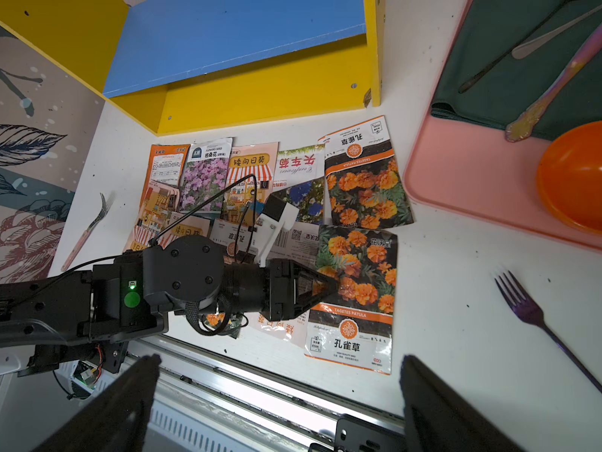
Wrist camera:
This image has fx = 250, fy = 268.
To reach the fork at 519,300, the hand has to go right.
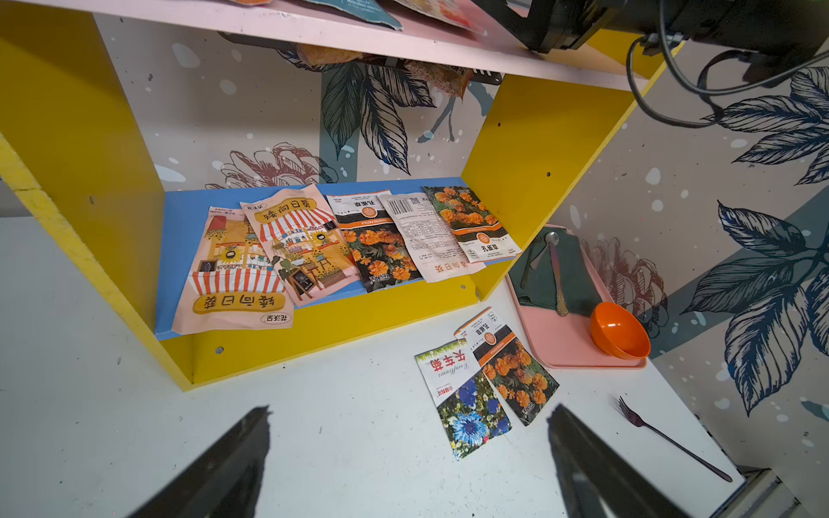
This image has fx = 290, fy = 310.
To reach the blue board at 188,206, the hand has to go left.
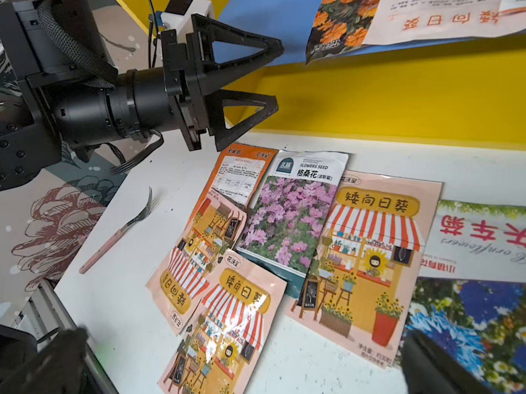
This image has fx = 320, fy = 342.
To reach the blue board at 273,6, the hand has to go right.
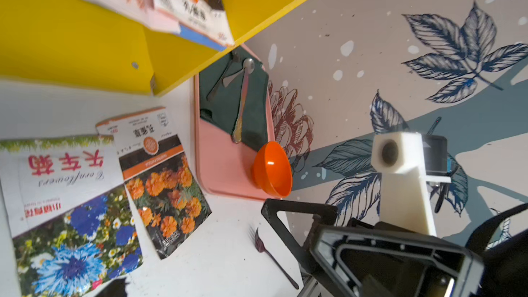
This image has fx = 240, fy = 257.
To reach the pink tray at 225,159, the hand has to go left.
